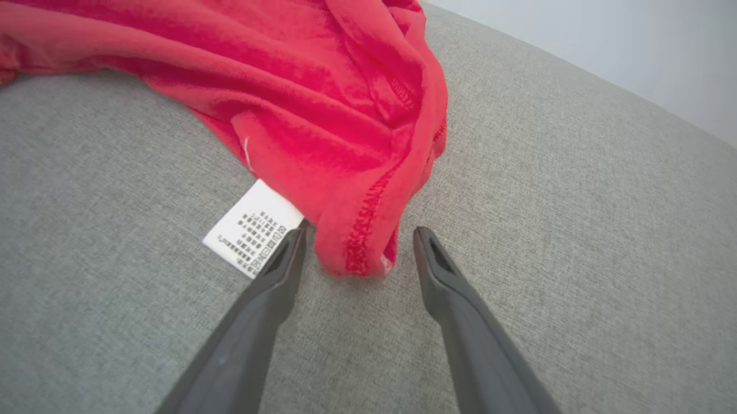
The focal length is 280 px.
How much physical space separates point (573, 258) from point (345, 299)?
11.1 cm

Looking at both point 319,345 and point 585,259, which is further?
point 585,259

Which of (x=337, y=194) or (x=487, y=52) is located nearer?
(x=337, y=194)

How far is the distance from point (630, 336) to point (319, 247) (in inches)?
5.40

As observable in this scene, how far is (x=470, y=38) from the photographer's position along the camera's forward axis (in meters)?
0.248

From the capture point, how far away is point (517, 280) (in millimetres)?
124

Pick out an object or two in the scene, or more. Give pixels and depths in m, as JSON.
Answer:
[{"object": "care label", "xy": [254, 226], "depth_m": 0.117}]

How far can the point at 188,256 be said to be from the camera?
4.31 inches

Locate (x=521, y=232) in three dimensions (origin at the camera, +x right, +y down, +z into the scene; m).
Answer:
(0.074, 0.001, 0.138)

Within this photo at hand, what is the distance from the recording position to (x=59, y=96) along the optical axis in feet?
0.460

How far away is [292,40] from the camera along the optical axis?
15.8cm

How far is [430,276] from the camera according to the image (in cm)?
9.1

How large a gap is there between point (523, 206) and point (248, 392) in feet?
0.474

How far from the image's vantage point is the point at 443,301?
0.274 feet

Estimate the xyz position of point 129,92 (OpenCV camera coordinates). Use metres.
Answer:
(-0.131, -0.074, 0.148)

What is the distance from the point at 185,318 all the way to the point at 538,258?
150mm

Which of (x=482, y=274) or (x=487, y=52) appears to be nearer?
(x=482, y=274)

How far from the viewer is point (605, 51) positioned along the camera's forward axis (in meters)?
0.395
